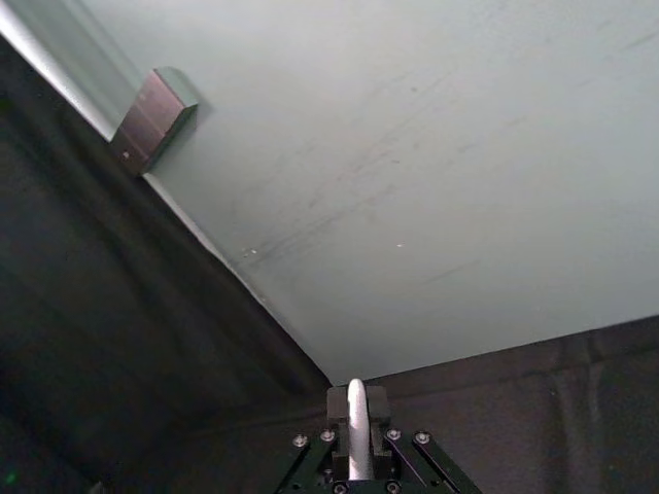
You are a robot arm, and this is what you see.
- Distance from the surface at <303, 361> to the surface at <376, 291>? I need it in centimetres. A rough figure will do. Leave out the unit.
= 30
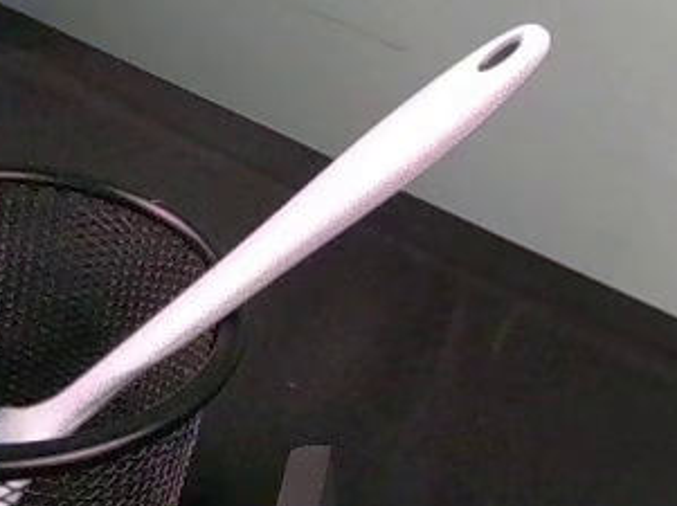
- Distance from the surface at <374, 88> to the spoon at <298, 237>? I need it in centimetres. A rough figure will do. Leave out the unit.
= 60
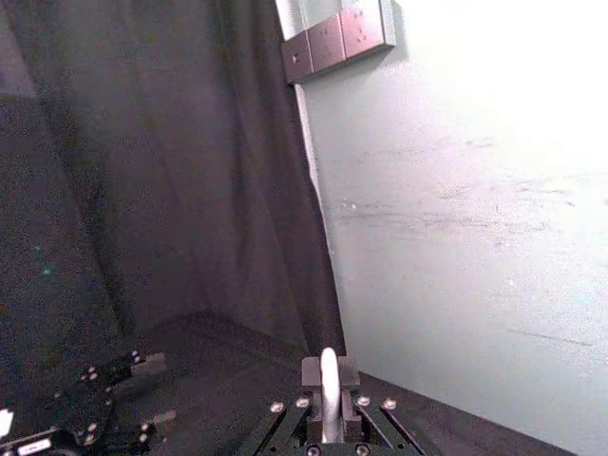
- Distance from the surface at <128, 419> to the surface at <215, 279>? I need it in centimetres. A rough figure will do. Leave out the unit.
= 38
